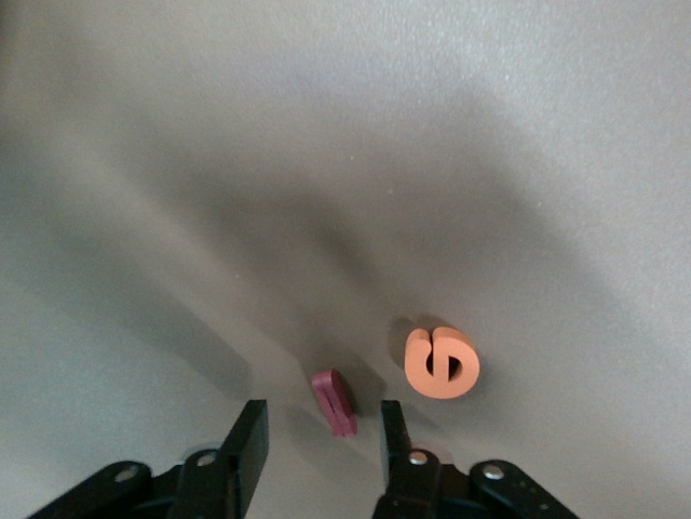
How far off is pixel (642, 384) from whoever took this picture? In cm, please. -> 14.4 cm
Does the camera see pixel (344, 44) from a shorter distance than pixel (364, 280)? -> yes
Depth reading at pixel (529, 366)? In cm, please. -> 14.7 cm
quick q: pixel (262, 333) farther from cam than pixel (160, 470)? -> no
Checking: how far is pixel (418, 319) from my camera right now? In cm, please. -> 14.6 cm
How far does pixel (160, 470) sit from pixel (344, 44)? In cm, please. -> 19.3 cm
